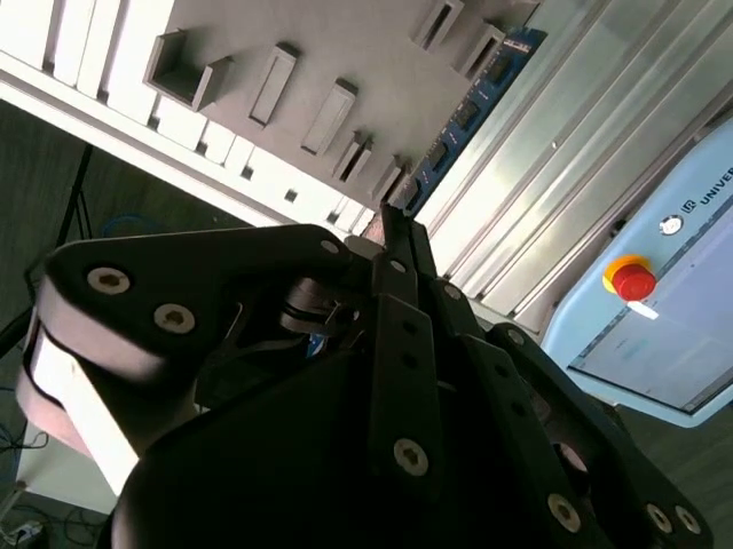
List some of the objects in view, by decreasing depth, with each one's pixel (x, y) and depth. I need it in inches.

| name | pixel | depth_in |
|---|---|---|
| grey slotted fixture plate | [614, 94] | 13.0 |
| grey slotted fixture plate | [404, 93] | 12.9 |

